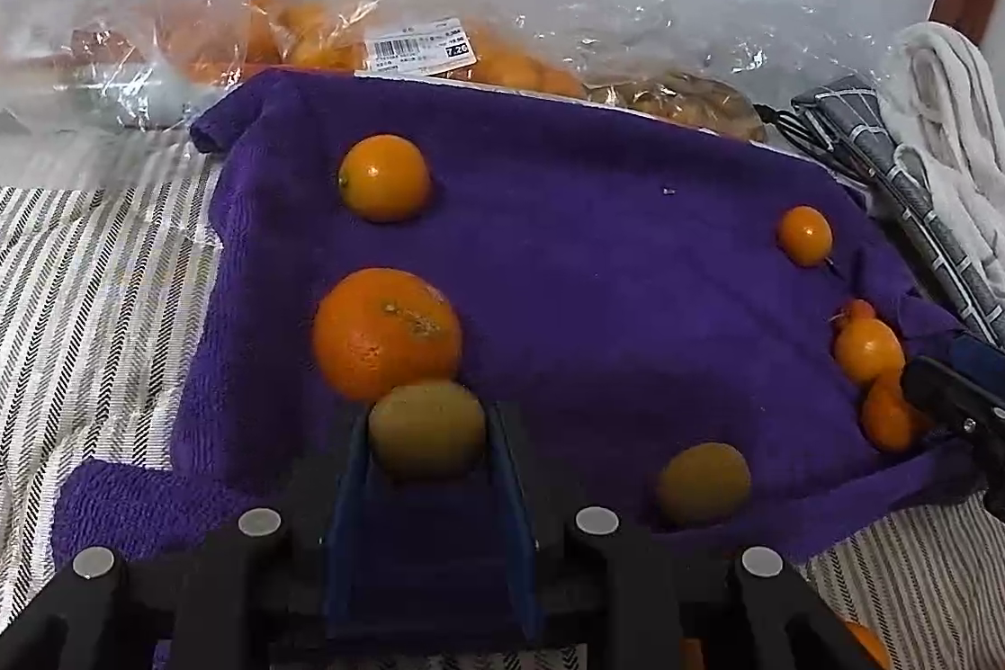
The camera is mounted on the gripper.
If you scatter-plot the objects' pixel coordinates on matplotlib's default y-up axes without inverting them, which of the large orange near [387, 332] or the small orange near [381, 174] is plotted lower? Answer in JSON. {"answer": "the small orange"}
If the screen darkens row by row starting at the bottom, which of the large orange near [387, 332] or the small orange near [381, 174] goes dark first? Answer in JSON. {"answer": "the large orange"}
